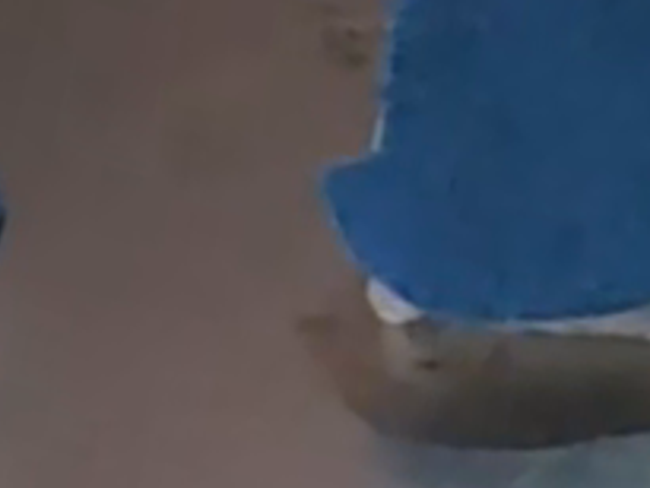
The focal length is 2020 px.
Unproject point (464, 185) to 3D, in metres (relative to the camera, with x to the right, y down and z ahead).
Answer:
(0.034, -0.014, 0.489)

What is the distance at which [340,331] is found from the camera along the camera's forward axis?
0.52 m

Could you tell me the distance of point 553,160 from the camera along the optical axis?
491mm

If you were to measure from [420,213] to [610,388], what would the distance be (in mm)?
66

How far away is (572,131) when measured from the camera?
1.634 ft

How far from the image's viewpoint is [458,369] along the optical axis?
0.50 metres

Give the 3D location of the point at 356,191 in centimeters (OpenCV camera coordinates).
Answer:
(0.8, -1.3, 49.1)

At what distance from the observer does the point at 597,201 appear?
0.48 m

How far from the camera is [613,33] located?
531mm

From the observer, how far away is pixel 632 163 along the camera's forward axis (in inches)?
19.14

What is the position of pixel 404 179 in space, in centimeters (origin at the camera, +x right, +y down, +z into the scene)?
(1.9, -1.6, 49.2)

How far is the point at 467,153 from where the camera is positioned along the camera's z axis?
1.630 ft

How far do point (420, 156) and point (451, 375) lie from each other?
5.5 centimetres

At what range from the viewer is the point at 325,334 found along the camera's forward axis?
1.712 ft

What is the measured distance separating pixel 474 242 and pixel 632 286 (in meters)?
0.04
